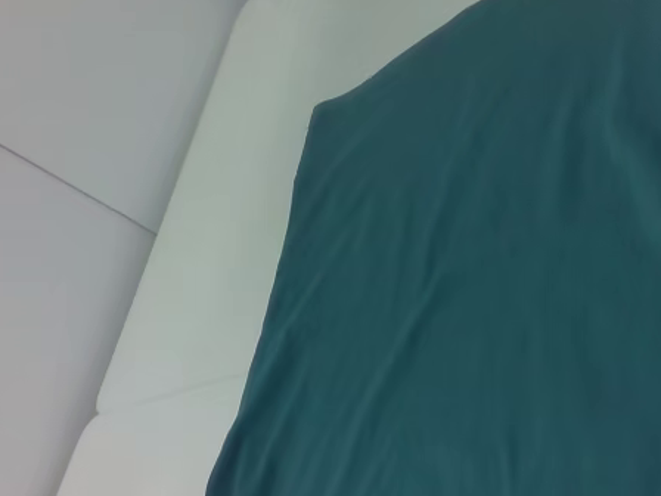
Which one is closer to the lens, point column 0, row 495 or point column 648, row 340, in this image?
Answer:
point column 648, row 340
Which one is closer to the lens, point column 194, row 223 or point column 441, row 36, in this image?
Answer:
point column 441, row 36
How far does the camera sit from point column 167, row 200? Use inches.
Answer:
42.3 inches
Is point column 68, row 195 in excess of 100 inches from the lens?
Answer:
no
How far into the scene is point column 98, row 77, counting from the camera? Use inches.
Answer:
41.3 inches
